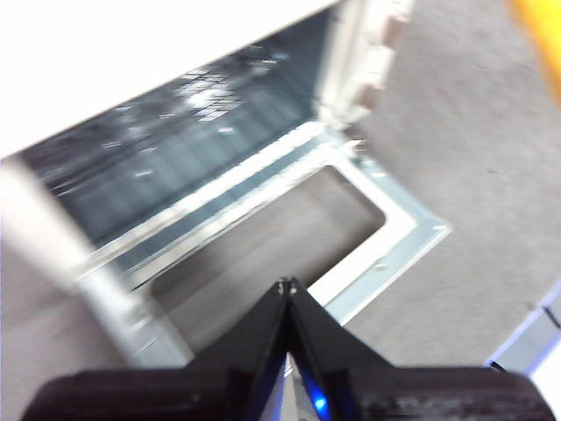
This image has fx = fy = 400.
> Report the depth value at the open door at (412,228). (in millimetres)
The depth is 386 millimetres.
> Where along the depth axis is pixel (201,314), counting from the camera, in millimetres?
Maybe 362 millimetres.
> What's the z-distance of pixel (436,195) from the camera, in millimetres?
454 millimetres, roughly.
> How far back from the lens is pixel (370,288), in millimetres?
Pixel (370,288) sits about 347 millimetres away.
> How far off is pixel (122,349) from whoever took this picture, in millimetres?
It's about 342 millimetres away.
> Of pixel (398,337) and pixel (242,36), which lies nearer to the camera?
Pixel (242,36) is closer.
